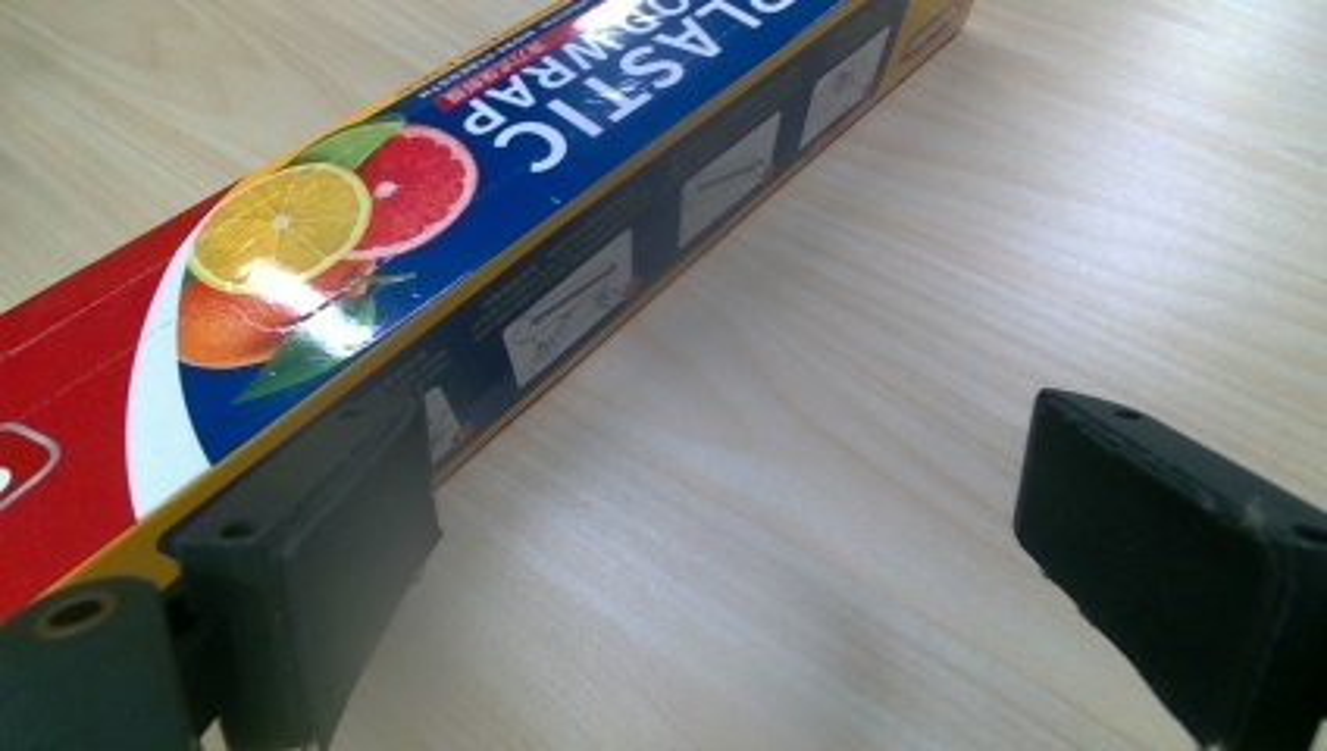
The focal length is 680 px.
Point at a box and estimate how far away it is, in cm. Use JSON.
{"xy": [420, 261], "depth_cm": 12.4}
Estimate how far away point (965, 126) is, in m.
0.218
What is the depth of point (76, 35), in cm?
24.1
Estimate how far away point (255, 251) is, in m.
0.127
